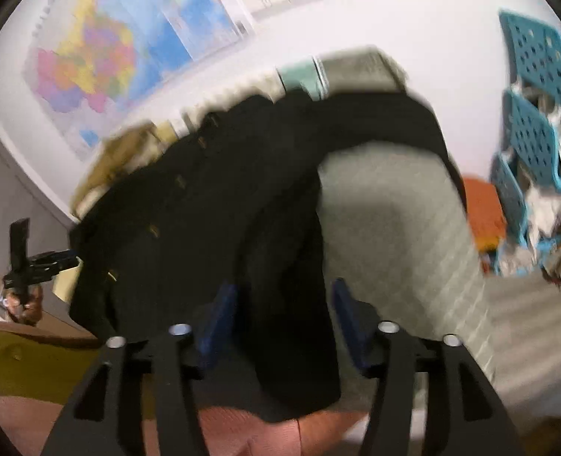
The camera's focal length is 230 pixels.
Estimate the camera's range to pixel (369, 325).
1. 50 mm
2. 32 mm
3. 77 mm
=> 3
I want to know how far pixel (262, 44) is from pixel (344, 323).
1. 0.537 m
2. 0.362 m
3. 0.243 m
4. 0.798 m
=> 1
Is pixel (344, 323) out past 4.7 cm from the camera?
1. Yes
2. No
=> 1
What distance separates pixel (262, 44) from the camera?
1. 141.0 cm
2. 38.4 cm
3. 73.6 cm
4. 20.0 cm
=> 2
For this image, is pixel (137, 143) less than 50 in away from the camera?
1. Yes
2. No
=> 1
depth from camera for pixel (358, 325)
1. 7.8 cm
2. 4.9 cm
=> 1
